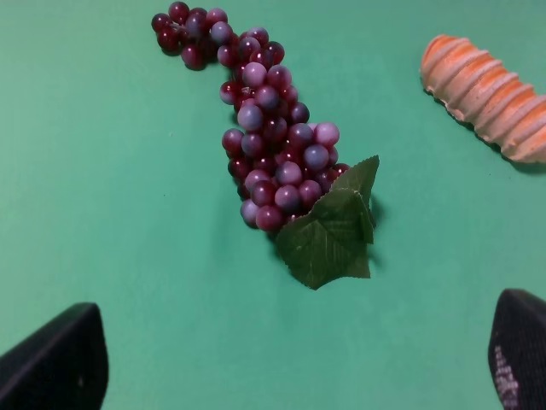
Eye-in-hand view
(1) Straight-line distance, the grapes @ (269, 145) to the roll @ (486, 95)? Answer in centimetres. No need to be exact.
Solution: 19 centimetres
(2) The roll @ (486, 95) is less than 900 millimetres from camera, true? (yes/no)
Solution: Yes
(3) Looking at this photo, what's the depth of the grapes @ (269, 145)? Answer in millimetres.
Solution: 384 millimetres
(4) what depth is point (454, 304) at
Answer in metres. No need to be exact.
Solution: 0.38 metres
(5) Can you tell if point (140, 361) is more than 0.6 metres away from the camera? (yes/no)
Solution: No
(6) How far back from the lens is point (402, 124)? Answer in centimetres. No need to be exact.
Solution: 46 centimetres
